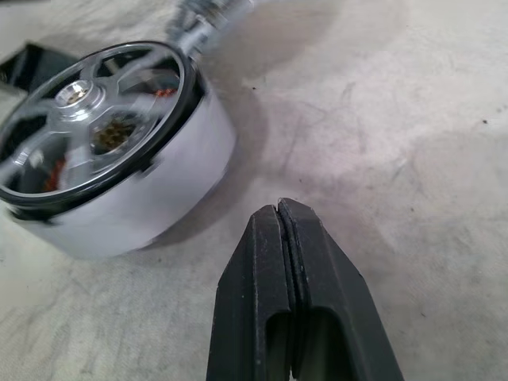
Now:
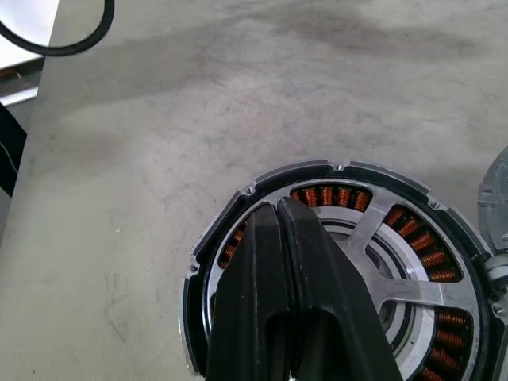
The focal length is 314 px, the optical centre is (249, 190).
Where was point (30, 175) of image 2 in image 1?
out of view
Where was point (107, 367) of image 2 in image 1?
out of view
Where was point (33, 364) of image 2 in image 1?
out of view
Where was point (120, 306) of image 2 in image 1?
out of view
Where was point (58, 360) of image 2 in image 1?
out of view
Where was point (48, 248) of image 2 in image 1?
out of view
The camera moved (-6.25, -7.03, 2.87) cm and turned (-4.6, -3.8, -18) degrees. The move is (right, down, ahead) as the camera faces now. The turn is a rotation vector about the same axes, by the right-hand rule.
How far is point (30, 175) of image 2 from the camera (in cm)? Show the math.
In image 1: out of view, so can't triangulate
Depth ~ 16.2 cm
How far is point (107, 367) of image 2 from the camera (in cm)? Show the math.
In image 1: out of view, so can't triangulate
Depth ~ 10.6 cm
